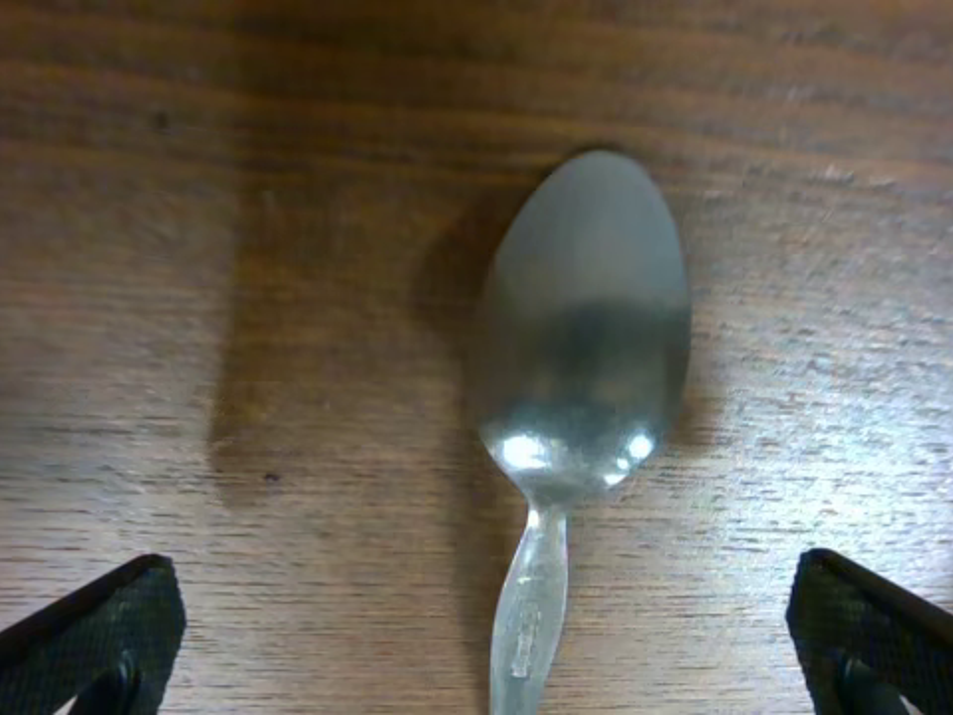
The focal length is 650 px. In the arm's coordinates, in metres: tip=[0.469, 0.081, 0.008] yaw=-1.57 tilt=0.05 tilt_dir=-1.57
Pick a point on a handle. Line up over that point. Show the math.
Handle: at (531, 604)
Going straight down, the gripper lands at: (480, 512)
Offset right in the image: about 0.008 m
Offset up in the image: about -0.011 m
Image right, in the arm's axes = (cos(yaw), sin(yaw)) = (cos(-1.57), sin(-1.57)) = (0.001, -1.000)
Image up, in the arm's axes = (-sin(yaw), cos(yaw)) = (1.000, 0.001)
Move = offset right * image right + offset up * image up = 0.008 * (0.001, -1.000) + (-0.011) * (1.000, 0.001) = (-0.011, -0.008) m
Target = tip + move = (0.469, 0.081) + (-0.011, -0.008) = (0.458, 0.073) m
Distance to move = sqrt((-0.011)^2 + (-0.008)^2) = 0.014 m
Lined up already (within 0.02 m)? 0.014 < 0.02, so yes
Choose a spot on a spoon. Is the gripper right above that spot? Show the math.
Spoon: at (582, 340)
Going straight down, the gripper lands at: (480, 512)
Offset right in the image: about 0.012 m
Offset up in the image: about 0.038 m
Image right, in the arm's axes = (cos(yaw), sin(yaw)) = (cos(-1.57), sin(-1.57)) = (0.001, -1.000)
Image up, in the arm's axes = (-sin(yaw), cos(yaw)) = (1.000, 0.001)
Move = offset right * image right + offset up * image up = 0.012 * (0.001, -1.000) + 0.038 * (1.000, 0.001) = (0.038, -0.012) m
Target = tip + move = (0.469, 0.081) + (0.038, -0.012) = (0.507, 0.069) m
Distance to move = sqrt(0.038^2 + (-0.012)^2) = 0.040 m
Lined up (within 0.02 m)? 0.040 >= 0.02, so no
